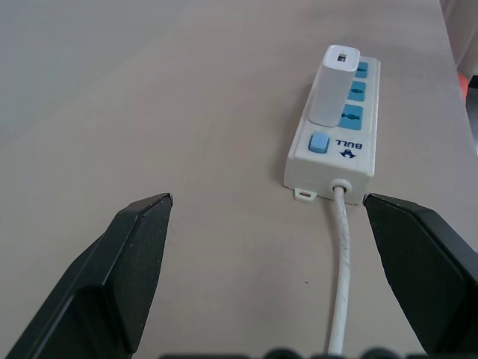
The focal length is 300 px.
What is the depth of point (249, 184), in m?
0.22
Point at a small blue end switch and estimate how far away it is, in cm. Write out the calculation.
Location: (319, 143)
Opposite edges: (310, 140), (328, 144)
Size in the image = √((328 − 310)² + (144 − 140)²) = 18 px
Actual size ≈ 1.2 cm
Distance from the camera = focal length × actual size / size in the image = 300 × 1.2 / 18 = 20.0 cm
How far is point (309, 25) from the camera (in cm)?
40.8
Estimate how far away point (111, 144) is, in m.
0.24
